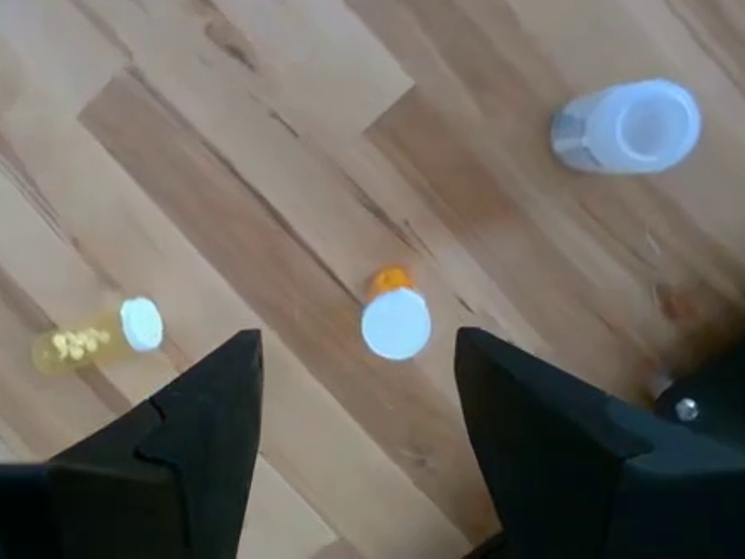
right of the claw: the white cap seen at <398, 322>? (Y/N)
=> Y
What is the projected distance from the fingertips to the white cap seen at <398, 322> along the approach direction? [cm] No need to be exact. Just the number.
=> 9
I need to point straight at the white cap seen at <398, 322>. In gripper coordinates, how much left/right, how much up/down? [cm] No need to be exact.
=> right by 2, down by 4
